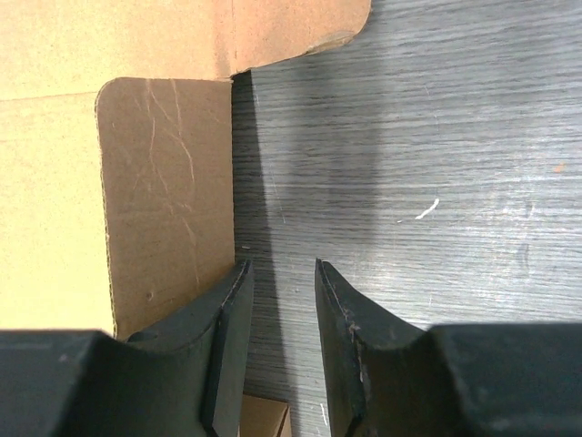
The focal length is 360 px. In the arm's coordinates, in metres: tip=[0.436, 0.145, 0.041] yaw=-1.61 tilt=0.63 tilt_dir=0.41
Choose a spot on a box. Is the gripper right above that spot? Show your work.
Box: pixel (115, 157)
Where the gripper would land: (297, 244)
Gap right in the image ≈ -0.039 m
Gap up in the image ≈ 0.049 m
Image right, in the arm's axes = (cos(yaw), sin(yaw)) = (cos(-1.61), sin(-1.61)) = (-0.039, -0.999)
Image up, in the arm's axes = (-sin(yaw), cos(yaw)) = (0.999, -0.039)
Move = gap right · image right + gap up · image up = -0.039 · (-0.039, -0.999) + 0.049 · (0.999, -0.039) = (0.050, 0.037) m
New position = tip + move = (0.436, 0.145) + (0.050, 0.037) = (0.486, 0.182) m
Length of the move = √(0.050² + 0.037²) = 0.062 m
Lined up (within 0.02 m)? 0.062 ≥ 0.02, so no
